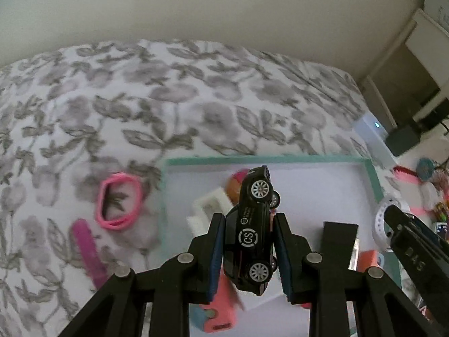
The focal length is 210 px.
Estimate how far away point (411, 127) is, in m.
0.265
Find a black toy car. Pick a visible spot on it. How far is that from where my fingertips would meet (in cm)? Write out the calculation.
Where the fingertips would meet: at (246, 220), depth ≈ 13.1 cm
Black toy car: at (250, 264), depth ≈ 9.9 cm
Forward = object depth - fingertip depth = 9.9 - 13.1 = -3.2 cm
Right of the fingertips ≈ 0.2 cm
Down from the fingertips ≈ 1.6 cm
Straight-line distance = sqrt(forward^2 + right^2 + down^2) = sqrt((-3.2)^2 + 0.2^2 + 1.6^2) = 3.6 cm
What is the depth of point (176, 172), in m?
0.225
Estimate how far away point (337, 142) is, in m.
0.323
